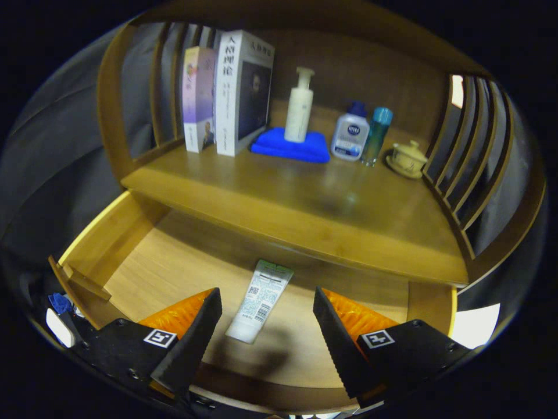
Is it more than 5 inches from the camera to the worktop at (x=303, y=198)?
Yes
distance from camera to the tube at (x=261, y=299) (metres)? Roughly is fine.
0.22 metres
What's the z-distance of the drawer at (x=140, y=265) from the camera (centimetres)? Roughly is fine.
23 centimetres
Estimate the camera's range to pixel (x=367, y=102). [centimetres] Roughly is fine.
33 centimetres
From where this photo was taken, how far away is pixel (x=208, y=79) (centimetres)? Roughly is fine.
23 centimetres
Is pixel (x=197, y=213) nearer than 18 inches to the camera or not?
Yes
